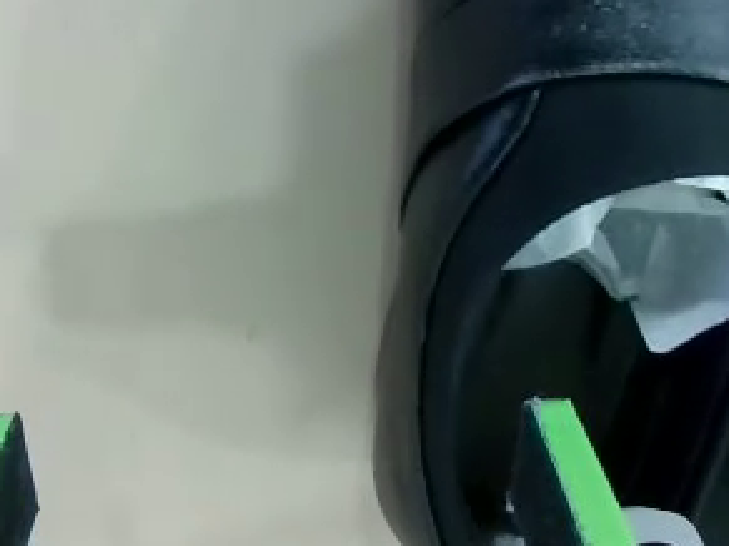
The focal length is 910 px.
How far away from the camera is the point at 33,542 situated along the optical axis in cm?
25.0

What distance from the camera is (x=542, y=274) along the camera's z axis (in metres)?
0.199

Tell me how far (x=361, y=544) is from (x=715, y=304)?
0.138 m

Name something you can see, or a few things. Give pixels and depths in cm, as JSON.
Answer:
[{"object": "buckled strap", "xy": [612, 51], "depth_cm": 13.3}]

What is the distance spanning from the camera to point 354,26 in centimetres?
20.9

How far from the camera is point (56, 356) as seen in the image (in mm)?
229

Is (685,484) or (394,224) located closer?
(685,484)

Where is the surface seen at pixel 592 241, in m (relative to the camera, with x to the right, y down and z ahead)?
(0.048, -0.006, 0.188)

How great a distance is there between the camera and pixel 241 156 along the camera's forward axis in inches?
8.54

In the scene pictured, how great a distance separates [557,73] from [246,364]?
130 mm

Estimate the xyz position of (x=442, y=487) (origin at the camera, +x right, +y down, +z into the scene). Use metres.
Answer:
(0.014, 0.037, 0.153)

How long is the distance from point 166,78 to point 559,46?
0.348 ft

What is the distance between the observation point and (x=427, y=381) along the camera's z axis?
14.7 centimetres

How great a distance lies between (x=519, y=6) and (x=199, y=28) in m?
0.091

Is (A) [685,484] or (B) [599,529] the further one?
(A) [685,484]

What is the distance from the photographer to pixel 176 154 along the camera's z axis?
21.4cm

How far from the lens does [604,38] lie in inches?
5.27

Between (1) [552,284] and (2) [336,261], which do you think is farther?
(2) [336,261]
